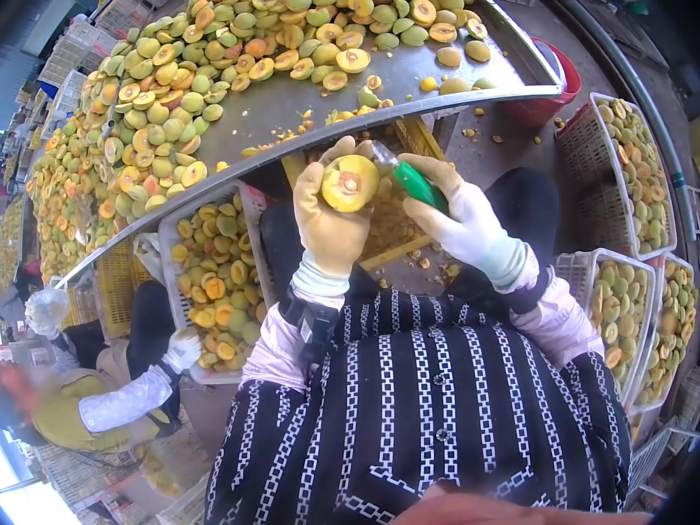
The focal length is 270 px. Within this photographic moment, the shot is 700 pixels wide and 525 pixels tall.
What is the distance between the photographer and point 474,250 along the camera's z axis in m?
0.23

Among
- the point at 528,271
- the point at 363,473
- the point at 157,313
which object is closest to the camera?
the point at 363,473

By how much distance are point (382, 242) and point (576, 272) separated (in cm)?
59.6

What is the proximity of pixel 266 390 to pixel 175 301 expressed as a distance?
623 millimetres

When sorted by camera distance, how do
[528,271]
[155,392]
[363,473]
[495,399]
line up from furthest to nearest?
[155,392], [528,271], [495,399], [363,473]

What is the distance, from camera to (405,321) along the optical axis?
1.204 ft

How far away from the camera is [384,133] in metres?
0.83

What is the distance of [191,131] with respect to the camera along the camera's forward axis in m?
0.49

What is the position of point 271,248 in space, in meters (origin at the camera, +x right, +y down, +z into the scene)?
(-0.140, -0.026, 0.466)

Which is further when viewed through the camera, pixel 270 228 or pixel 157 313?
pixel 157 313

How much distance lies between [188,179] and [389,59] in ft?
1.65

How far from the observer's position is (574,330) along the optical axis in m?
0.22

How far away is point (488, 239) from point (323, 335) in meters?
0.19

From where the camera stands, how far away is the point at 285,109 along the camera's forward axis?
481mm

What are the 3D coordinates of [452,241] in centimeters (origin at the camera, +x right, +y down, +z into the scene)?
(9.4, -1.9, 23.2)

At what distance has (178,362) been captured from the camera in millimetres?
630

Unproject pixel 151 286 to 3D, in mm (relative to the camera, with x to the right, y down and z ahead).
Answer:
(-595, 72, 645)

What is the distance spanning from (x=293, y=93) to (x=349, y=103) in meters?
0.13

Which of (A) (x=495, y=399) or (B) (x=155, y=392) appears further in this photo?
(B) (x=155, y=392)

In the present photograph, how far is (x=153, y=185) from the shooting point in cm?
50.0

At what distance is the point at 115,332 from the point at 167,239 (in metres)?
0.69

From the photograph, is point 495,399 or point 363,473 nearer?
point 363,473

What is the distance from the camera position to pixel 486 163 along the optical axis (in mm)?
798
